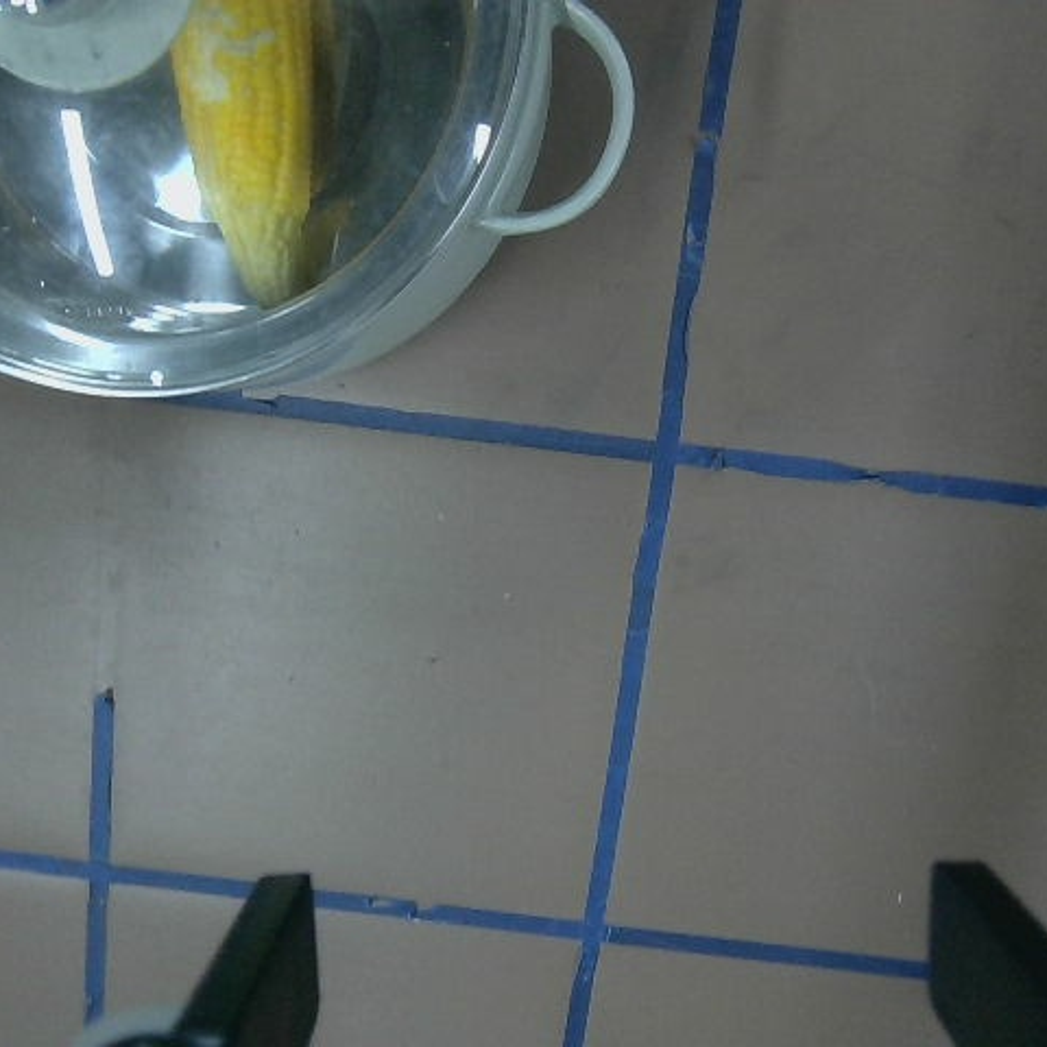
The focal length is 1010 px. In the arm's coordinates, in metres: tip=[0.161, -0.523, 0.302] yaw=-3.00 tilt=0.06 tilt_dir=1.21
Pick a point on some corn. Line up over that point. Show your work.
Corn: pixel (243, 53)
Where the gripper would land: (588, 556)
Offset right in the image ≈ -0.113 m
Offset up in the image ≈ 0.188 m
Image right, in the arm's axes = (cos(yaw), sin(yaw)) = (cos(-3.00), sin(-3.00)) = (-0.990, -0.141)
Image up, in the arm's axes = (-sin(yaw), cos(yaw)) = (0.141, -0.990)
Move = offset right × image right + offset up × image up = -0.113 × (-0.990, -0.141) + 0.188 × (0.141, -0.990) = (0.138, -0.170) m
New position = tip + move = (0.161, -0.523) + (0.138, -0.170) = (0.299, -0.693) m
Length of the move = √(0.138² + (-0.170)²) = 0.219 m
Lined up to begin with (within 0.02 m)? 0.219 ≥ 0.02, so no
